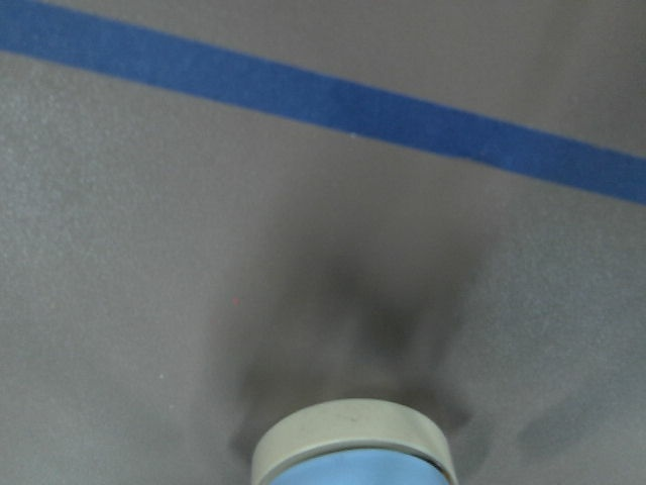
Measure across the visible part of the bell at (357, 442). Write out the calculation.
Real size ~ 6.1 cm
Edges: (258, 442), (446, 442)
Size in pixels = 446 - 258 = 188 px
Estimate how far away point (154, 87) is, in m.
0.099
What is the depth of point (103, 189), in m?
0.110
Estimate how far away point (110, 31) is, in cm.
9.3
